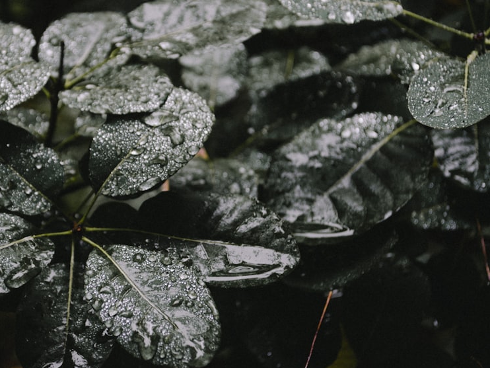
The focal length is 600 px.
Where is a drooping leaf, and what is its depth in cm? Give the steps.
Position in the image: (347, 174)
Opposite edges: (267, 204), (429, 142)
Span in the image = √((429 - 267)² + (204 - 142)²) = 173 px
Real span ≈ 5.8 cm
Depth = focal length · real span / span in the image = 600 · 5.8 / 173 = 20.1 cm
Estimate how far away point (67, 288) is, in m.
0.180
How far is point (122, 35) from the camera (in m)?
0.215
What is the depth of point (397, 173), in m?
0.199
